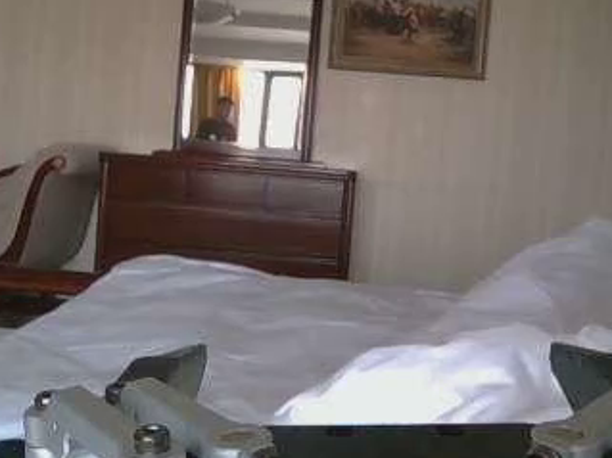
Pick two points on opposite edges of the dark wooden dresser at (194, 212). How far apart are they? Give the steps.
Real size ≈ 110.5 cm
Edges: (97, 209), (352, 219)
Apparent size = √((352 − 97)² + (219 − 209)²) = 255 px
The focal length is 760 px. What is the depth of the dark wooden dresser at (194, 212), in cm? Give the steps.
Distance from the camera = focal length × real size ÷ apparent size = 760 × 110.5 ÷ 255 = 329.3 cm
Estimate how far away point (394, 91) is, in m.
3.666
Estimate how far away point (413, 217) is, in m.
3.682
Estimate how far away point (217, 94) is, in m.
3.643
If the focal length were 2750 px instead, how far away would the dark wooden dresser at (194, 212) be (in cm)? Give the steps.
Distance from the camera = focal length × real size ÷ apparent size = 2750 × 110.5 ÷ 255 = 1191.7 cm
